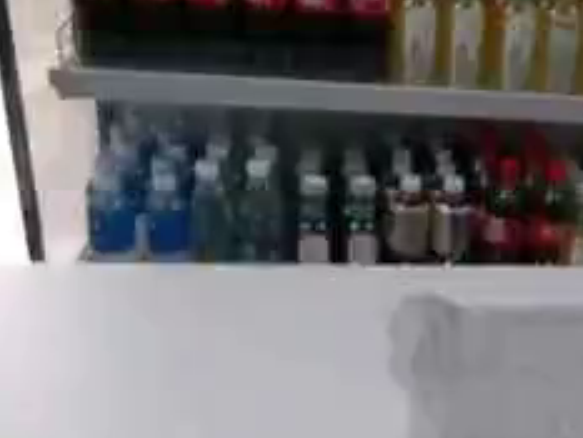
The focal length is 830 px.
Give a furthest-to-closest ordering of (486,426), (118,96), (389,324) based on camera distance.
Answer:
(118,96), (389,324), (486,426)

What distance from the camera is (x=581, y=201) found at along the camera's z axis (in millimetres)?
1245

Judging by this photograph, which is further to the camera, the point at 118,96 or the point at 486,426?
the point at 118,96

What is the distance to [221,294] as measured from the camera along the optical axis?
47.0cm

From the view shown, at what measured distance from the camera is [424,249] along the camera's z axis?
1.278 m

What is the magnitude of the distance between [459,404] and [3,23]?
0.892m

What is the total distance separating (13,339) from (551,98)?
94.1 centimetres

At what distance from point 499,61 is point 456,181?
0.626 ft

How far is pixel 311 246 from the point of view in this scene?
1.278 metres

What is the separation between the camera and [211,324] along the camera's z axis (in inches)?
17.24

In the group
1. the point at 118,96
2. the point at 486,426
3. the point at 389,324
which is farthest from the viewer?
the point at 118,96

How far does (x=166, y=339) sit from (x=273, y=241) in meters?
0.858

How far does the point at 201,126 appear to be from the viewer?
1438 millimetres

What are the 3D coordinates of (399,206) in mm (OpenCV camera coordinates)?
(163, -19, 1254)

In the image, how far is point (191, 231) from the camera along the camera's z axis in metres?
1.280

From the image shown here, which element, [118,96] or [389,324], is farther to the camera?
[118,96]

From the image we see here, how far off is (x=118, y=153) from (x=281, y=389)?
1.041 meters

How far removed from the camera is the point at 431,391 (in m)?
0.376

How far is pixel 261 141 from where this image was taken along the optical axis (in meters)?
1.369

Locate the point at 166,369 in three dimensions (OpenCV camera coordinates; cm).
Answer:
(-5.6, 7.0, 40.1)

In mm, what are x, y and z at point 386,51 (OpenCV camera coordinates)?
(141, -242, 1227)
